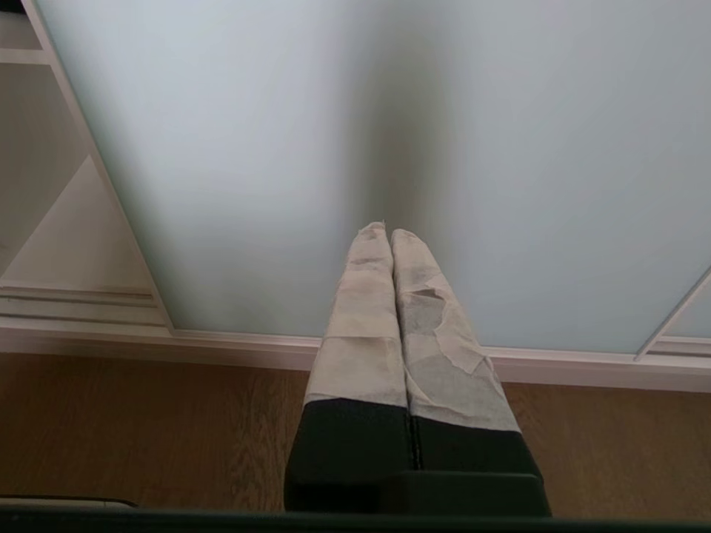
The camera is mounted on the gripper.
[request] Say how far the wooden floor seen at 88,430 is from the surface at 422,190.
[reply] Approximately 26.2in
